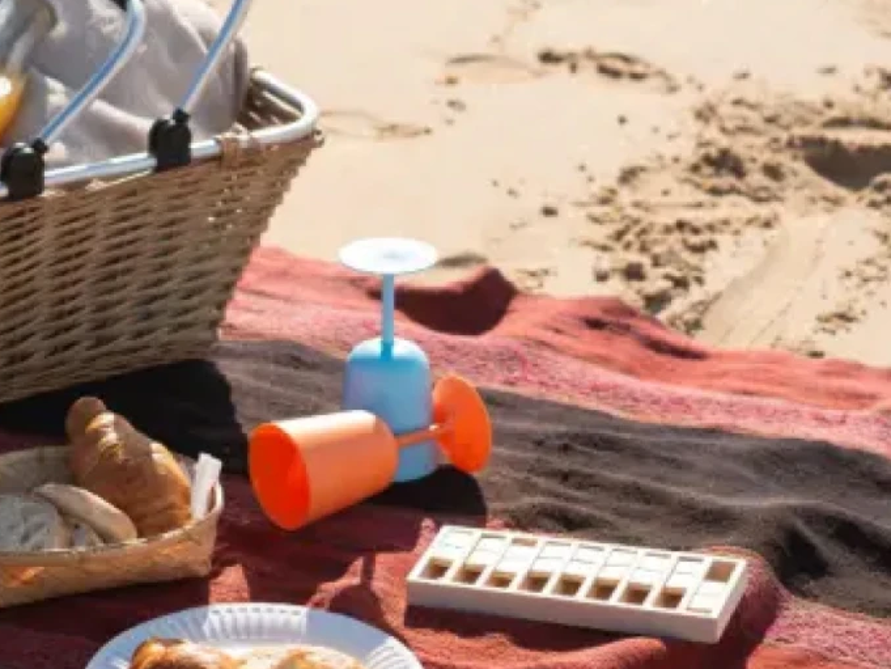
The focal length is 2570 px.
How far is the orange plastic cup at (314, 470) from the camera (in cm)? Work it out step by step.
Edge pixels: (248, 466), (397, 466)
Actual size ≈ 17.2 cm
Apparent size = 397 - 248 = 149 px
Depth = focal length · actual size / apparent size = 2570 · 17.2 / 149 = 296.7 cm
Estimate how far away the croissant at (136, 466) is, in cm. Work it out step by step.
Edge pixels: (65, 419), (191, 520)
Actual size ≈ 17.8 cm
Apparent size = √((191 - 65)² + (520 - 419)²) = 161 px
Depth = focal length · actual size / apparent size = 2570 · 17.8 / 161 = 284.1 cm
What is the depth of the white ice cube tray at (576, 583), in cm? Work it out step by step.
Edge pixels: (413, 566), (742, 600)
Actual size ≈ 36.1 cm
Apparent size = √((742 - 413)² + (600 - 566)²) = 331 px
Depth = focal length · actual size / apparent size = 2570 · 36.1 / 331 = 280.3 cm
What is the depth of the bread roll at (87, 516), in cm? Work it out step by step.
Edge pixels: (45, 483), (134, 541)
Actual size ≈ 11.6 cm
Apparent size = √((134 - 45)² + (541 - 483)²) = 106 px
Depth = focal length · actual size / apparent size = 2570 · 11.6 / 106 = 281.2 cm
